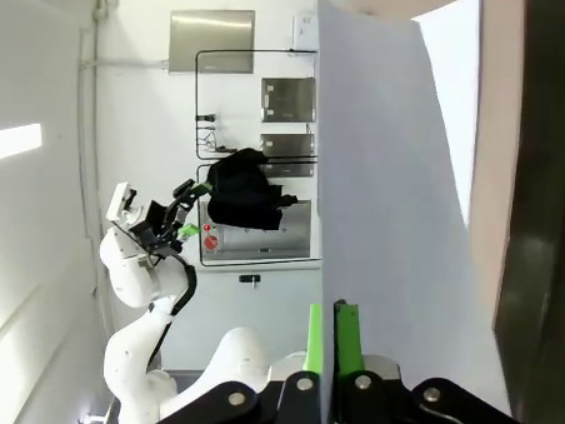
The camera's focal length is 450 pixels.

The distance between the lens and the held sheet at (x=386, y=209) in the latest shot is 0.17m.
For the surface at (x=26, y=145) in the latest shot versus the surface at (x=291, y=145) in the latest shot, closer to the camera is the surface at (x=26, y=145) in the latest shot.
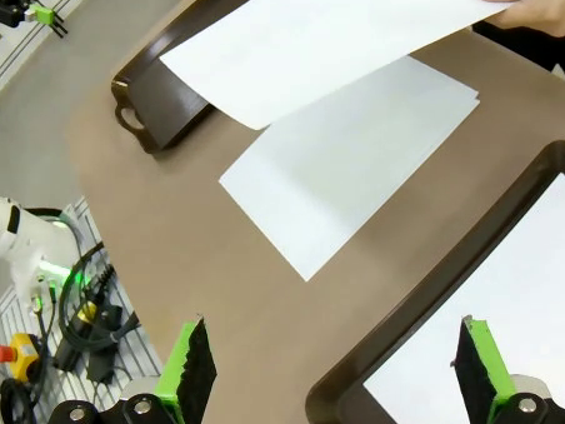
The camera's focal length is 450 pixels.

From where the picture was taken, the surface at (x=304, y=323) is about 0.48m away.
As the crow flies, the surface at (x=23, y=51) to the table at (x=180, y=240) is 4.03m.
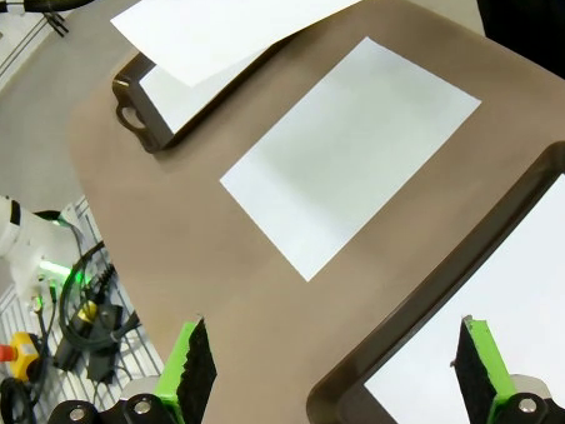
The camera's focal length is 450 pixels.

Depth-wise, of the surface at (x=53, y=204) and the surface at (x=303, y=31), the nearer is the surface at (x=303, y=31).
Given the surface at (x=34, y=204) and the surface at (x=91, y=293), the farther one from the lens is the surface at (x=34, y=204).
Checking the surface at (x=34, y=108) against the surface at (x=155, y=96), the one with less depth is the surface at (x=155, y=96).
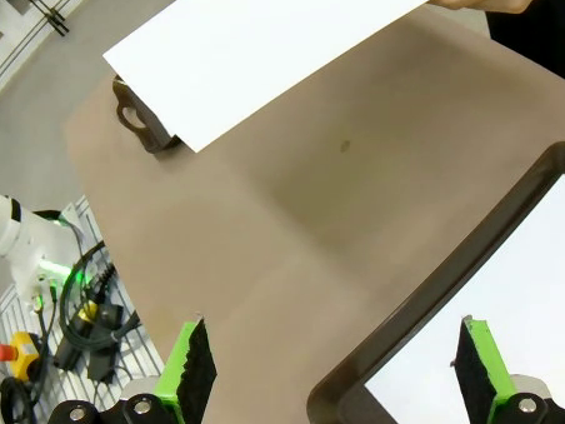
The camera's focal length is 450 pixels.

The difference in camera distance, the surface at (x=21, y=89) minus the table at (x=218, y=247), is 2.80m.
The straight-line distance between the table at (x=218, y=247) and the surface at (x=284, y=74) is 0.30m.
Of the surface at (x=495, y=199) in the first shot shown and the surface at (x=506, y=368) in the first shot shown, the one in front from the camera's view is the surface at (x=506, y=368) in the first shot shown.
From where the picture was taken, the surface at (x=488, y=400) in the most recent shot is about 0.10m away.
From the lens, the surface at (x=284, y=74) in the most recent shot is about 0.34m away.
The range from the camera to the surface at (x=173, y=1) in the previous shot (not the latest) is 0.39m.
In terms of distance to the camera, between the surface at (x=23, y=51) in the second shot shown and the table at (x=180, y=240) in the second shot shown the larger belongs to the surface at (x=23, y=51) in the second shot shown.
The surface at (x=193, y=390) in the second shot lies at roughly 0.12m from the camera.
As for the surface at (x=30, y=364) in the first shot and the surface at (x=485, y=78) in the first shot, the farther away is the surface at (x=30, y=364) in the first shot.
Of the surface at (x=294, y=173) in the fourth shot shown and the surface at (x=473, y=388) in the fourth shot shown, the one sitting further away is the surface at (x=294, y=173) in the fourth shot shown.
